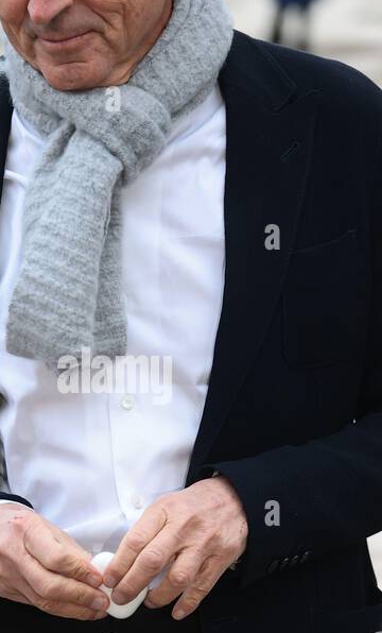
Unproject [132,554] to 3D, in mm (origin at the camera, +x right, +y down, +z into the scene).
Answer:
(-54, 218, 2099)

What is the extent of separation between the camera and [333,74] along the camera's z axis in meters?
2.35

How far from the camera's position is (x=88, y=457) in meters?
2.25

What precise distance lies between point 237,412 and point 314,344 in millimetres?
107

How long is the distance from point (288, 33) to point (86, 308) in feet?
36.5

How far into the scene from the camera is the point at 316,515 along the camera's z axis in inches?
87.3

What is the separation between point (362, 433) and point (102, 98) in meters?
0.42

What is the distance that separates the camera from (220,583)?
225 cm

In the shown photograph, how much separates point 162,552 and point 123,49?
49cm

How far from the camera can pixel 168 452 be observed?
7.40ft

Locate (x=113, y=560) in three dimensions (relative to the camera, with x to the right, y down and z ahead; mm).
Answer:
(-72, 224, 2117)

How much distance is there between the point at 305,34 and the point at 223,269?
10.8 meters

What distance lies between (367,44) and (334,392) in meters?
12.4

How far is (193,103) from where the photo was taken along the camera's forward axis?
2.28m

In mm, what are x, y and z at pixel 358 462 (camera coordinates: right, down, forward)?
(164, 143, 2260)

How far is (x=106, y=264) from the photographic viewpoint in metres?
2.24

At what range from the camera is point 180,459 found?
2.27m

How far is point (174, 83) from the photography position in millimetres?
2236
